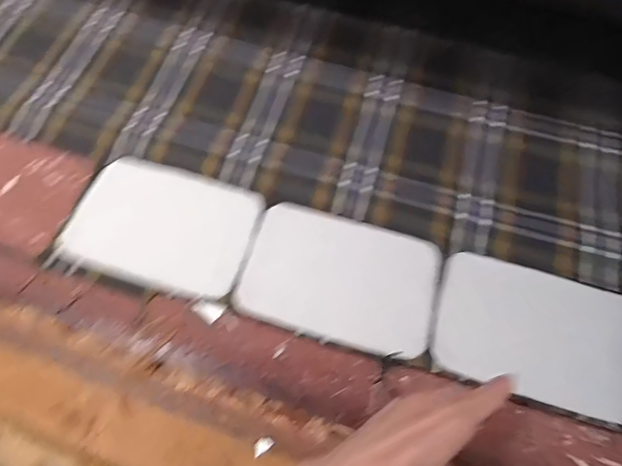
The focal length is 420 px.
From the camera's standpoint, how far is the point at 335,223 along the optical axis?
47.0cm

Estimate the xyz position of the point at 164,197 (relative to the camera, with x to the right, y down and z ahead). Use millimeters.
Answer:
(-163, -39, 471)

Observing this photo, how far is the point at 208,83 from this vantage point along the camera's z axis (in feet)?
1.764

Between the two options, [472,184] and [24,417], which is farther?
[472,184]

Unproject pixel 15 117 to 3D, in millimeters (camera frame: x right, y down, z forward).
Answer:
(-361, -141, 516)

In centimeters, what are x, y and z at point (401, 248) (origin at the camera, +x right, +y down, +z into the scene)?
(9.8, 1.7, 46.0)

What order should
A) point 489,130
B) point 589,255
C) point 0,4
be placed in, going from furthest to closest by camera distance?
point 0,4, point 489,130, point 589,255

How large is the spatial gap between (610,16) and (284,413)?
1.853ft

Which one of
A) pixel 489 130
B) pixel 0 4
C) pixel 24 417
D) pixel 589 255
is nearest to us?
pixel 24 417

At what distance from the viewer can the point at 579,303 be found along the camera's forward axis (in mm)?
429

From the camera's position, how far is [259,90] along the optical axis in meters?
0.541

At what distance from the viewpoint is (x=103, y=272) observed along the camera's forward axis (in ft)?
1.424

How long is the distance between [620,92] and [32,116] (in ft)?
2.366

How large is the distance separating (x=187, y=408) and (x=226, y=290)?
0.390 ft

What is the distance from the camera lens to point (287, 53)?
0.568 meters

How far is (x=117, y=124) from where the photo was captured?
1.681 ft

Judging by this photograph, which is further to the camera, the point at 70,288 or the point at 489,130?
the point at 489,130

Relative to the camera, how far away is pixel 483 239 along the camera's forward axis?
464 mm

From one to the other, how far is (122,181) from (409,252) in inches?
13.07

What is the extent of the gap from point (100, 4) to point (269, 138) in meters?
0.339

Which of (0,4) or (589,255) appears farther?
(0,4)

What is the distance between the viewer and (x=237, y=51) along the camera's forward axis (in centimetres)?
56.2

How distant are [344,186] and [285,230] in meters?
0.084
